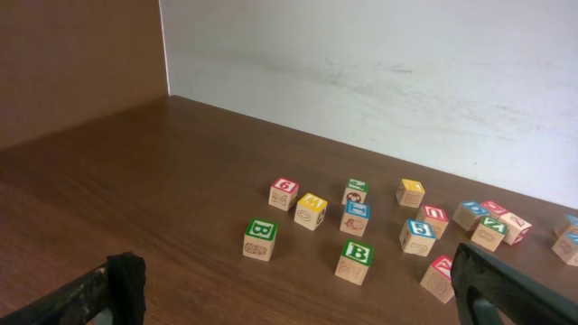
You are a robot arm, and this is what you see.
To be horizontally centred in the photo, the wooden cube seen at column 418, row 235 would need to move left.
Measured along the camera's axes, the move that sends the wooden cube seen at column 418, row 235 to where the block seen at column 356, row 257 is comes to 86 millimetres left, 11 millimetres down and 49 millimetres back.
